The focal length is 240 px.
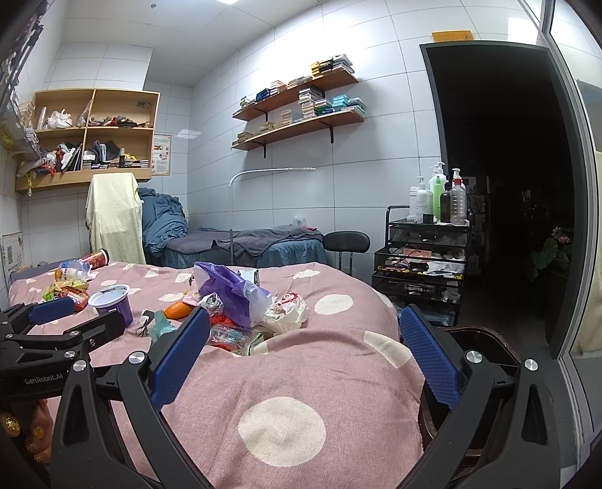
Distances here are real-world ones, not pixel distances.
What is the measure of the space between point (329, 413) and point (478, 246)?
333.8 cm

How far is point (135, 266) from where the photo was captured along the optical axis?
815 millimetres

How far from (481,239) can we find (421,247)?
2573mm

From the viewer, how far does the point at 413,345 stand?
0.313 feet

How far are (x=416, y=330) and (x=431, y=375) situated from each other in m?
0.024

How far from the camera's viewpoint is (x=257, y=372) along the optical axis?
215mm

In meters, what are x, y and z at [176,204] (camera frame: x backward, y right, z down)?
(-2.573, -1.516, -0.478)

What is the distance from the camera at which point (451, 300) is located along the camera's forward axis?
63.6 centimetres

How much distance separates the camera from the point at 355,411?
16.3 centimetres

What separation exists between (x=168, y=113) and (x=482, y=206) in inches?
178.43

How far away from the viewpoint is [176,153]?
2837 millimetres

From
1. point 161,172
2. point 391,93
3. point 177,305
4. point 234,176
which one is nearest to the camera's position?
point 177,305

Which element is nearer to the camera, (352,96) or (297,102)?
(352,96)

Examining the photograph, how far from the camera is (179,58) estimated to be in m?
2.005

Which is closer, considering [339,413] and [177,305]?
[339,413]

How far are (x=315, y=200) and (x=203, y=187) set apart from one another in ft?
5.608

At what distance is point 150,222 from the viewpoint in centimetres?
211.6

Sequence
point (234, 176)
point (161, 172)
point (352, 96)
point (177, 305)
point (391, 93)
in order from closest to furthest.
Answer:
point (177, 305)
point (391, 93)
point (352, 96)
point (234, 176)
point (161, 172)

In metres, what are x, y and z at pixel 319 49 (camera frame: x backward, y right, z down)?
(-1.451, 0.147, -1.602)

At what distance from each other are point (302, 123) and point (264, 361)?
1.554m

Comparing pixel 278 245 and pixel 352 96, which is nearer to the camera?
pixel 278 245

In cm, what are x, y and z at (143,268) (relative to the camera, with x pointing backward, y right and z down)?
(-78.6, -62.8, 9.7)

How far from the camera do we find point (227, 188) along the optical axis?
2.375 meters
